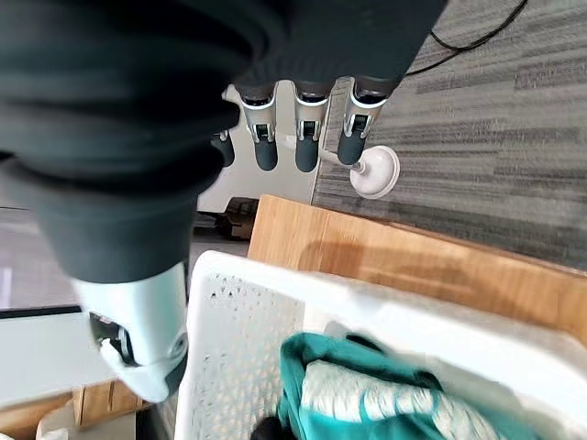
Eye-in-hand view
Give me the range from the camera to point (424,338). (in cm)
14.2 cm.

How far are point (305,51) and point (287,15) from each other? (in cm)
1.9 cm.

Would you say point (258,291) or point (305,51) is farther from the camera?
Point (258,291).

